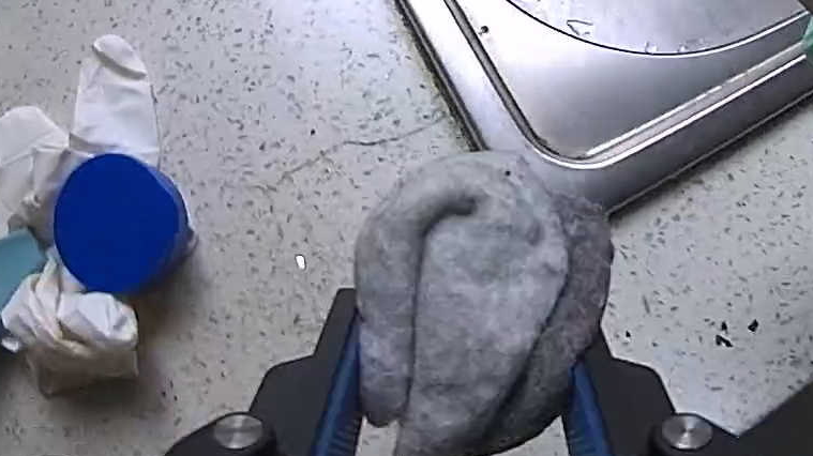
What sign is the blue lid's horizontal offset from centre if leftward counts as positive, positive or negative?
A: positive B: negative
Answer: A
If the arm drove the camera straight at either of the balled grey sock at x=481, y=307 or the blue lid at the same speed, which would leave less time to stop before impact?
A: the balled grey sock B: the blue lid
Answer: A
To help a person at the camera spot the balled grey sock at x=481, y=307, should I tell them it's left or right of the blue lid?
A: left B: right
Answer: B
